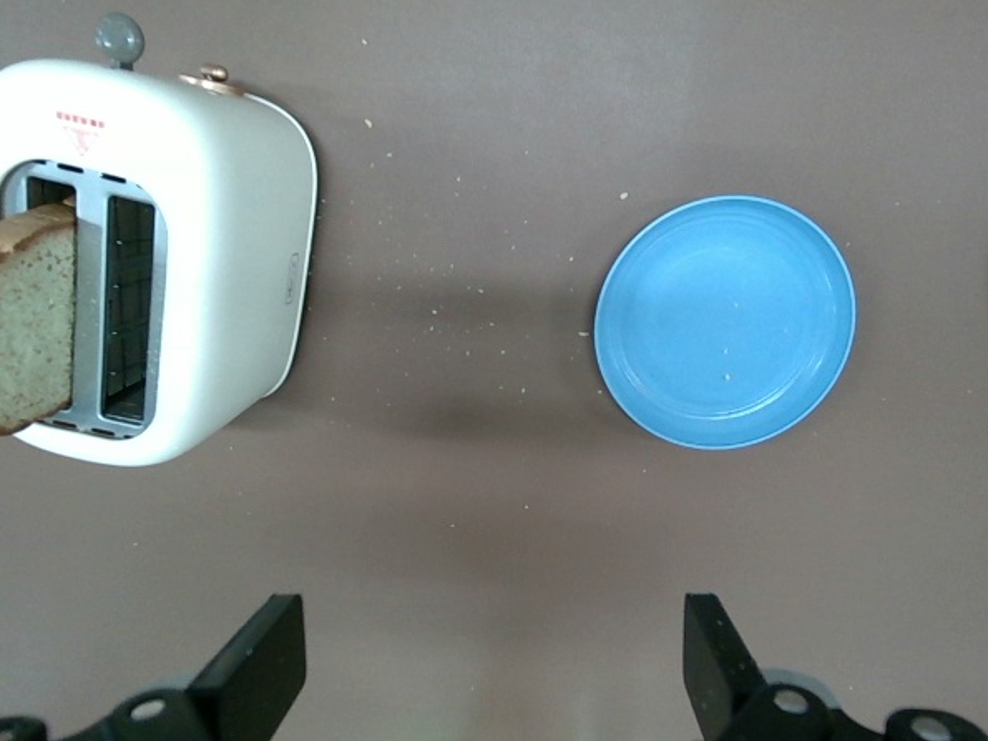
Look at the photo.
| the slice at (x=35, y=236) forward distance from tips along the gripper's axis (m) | 0.159 |
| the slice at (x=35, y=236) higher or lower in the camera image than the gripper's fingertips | higher |
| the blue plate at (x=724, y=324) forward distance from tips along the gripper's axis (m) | 0.350 |
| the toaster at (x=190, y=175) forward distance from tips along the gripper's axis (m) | 0.178 |
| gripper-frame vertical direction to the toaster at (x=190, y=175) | up |
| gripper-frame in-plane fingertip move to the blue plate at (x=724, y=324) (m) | 0.158 right, then 0.063 up |
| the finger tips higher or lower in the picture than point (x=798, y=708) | higher |
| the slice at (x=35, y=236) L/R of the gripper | left |
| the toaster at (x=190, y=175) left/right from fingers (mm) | 169 left |
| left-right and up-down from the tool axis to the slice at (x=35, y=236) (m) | 0.236 left, then 0.111 up |
